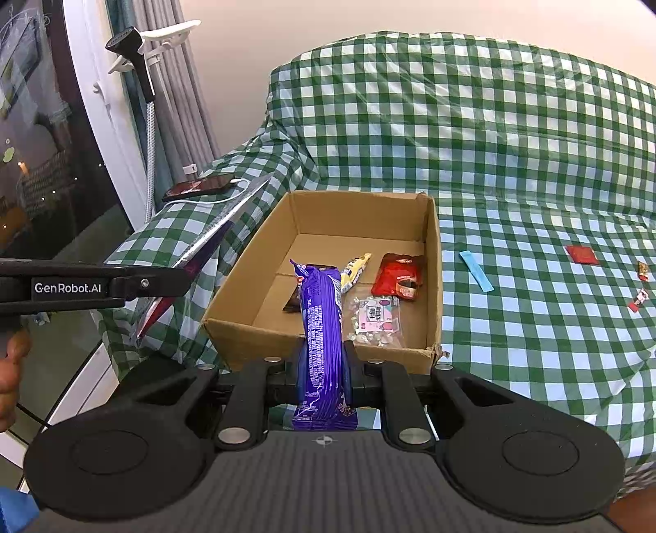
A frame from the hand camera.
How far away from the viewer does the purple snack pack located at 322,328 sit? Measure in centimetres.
13.9 centimeters
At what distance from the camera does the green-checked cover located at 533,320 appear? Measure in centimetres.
42.7 centimeters
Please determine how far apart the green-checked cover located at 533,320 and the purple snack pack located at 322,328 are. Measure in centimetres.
45.8 centimeters
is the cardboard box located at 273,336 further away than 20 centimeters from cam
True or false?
true
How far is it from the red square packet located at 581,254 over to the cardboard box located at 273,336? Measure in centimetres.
65.8 centimeters
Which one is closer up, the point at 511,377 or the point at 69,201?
the point at 511,377
